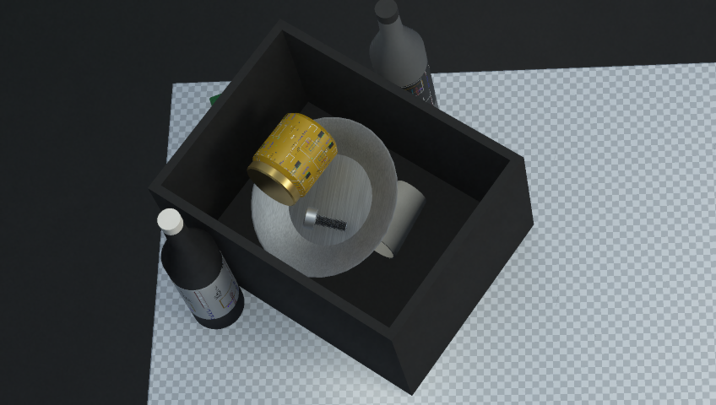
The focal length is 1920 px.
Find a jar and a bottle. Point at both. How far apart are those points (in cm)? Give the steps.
Jar: at (292, 159), depth ≈ 255.8 cm
Bottle: at (199, 272), depth ≈ 252.2 cm
Offset in the image plane ≈ 19.3 cm
Depth offset = 255.8 - 252.2 = 3.6 cm
Distance = sqrt(offset in the image plane^2 + depth offset^2) = sqrt(19.3^2 + 3.6^2) = 19.6 cm
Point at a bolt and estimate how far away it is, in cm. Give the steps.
Position in the image: (317, 219)
Opposite edges: (305, 216), (346, 227)
Apparent size = sqrt((346 - 305)^2 + (227 - 216)^2) = 42 px
Real size ≈ 5.8 cm
Distance from the camera = focal length * real size / apparent size = 1920 * 5.8 / 42 = 265.1 cm
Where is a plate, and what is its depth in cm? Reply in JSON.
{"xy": [336, 196], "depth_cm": 263.2}
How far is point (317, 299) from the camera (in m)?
2.48
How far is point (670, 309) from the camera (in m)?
2.61
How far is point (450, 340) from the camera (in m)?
2.63
